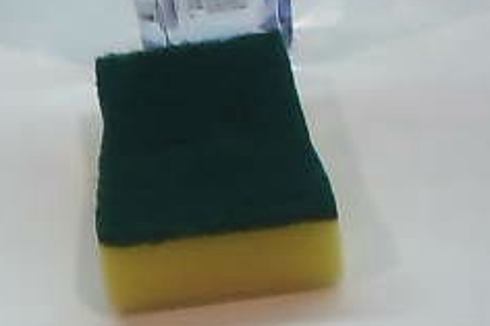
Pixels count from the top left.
<question>How wide is the sponge at 214,192, so I know how far to open the claw (centimeters)? Just the number.</question>
<answer>6.6</answer>
